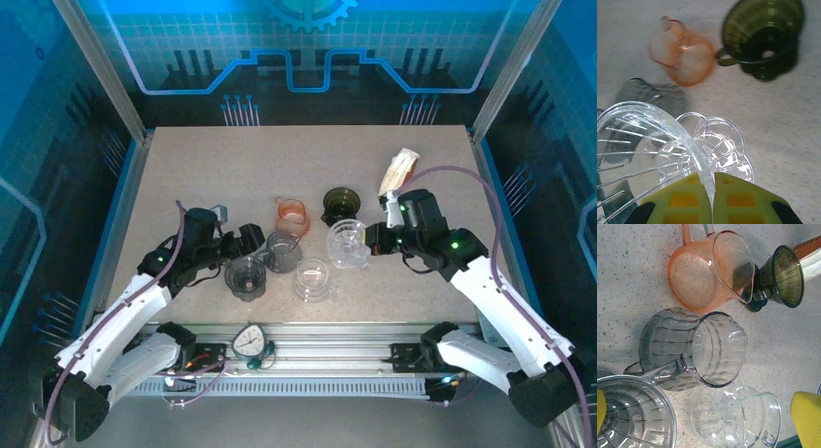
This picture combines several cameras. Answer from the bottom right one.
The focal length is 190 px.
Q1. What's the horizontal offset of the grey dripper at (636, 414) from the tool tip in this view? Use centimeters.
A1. left by 6

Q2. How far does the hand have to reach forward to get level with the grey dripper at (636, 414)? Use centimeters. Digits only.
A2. 6

